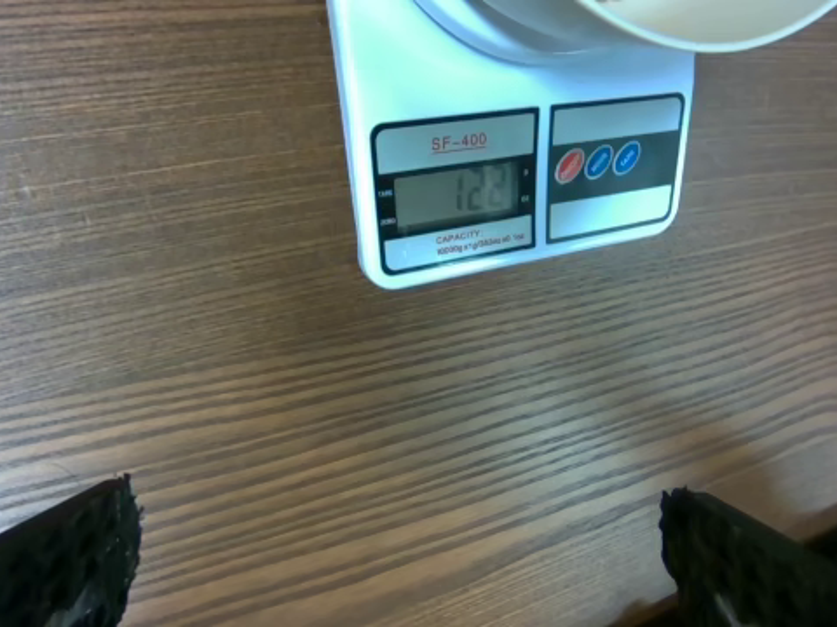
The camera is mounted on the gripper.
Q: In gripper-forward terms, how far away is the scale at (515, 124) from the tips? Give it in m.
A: 0.152
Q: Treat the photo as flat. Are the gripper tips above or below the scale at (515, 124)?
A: below
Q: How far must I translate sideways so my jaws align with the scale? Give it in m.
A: 0.039 to the right
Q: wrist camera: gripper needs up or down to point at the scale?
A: up
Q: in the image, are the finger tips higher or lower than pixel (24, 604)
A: higher
